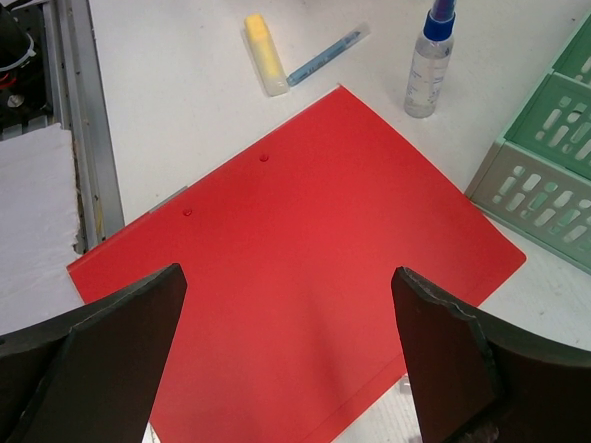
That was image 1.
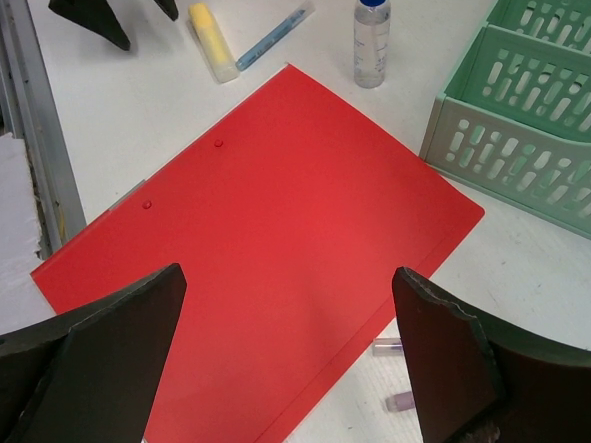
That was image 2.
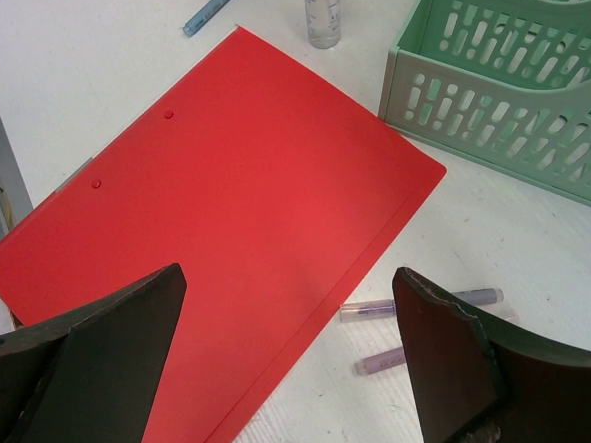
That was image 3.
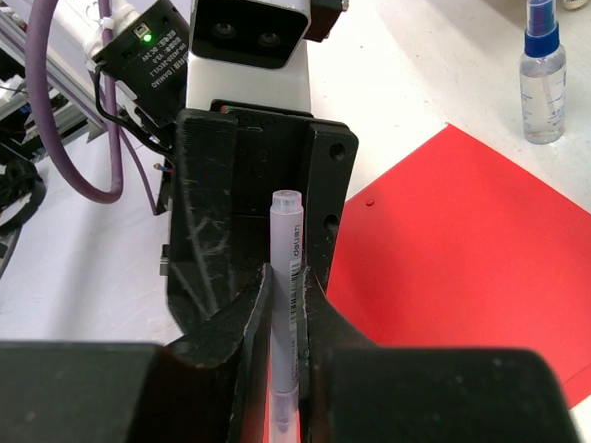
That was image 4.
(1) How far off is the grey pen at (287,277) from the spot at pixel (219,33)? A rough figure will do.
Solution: Approximately 10 centimeters
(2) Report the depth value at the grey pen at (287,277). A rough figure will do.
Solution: Approximately 14 centimeters
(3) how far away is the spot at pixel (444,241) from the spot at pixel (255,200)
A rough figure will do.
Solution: Approximately 20 centimeters
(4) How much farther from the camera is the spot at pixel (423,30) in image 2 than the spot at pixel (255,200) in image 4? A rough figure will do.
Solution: 24 centimeters
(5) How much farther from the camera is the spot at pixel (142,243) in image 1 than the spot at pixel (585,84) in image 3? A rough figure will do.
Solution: 13 centimeters
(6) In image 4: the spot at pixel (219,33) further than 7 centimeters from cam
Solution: Yes
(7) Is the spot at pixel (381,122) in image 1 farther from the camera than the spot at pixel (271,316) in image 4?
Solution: Yes
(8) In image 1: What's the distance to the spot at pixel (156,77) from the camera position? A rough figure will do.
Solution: Approximately 47 centimeters
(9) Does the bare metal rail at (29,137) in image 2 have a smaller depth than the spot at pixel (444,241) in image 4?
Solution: No
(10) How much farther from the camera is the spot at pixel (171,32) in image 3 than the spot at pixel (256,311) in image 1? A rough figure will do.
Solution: 10 centimeters
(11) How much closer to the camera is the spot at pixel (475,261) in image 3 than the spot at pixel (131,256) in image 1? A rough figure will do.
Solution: 5 centimeters
